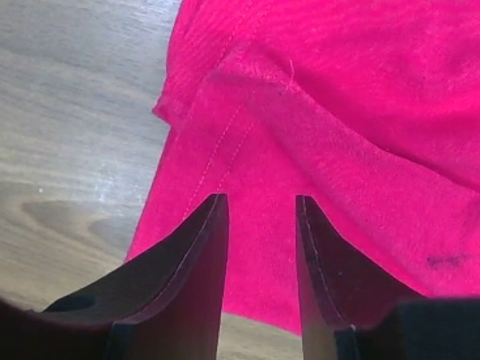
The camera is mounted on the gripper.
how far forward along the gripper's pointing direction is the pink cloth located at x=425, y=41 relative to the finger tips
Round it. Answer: Estimated 0.06m.
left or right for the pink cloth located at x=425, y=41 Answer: I'm going with right.
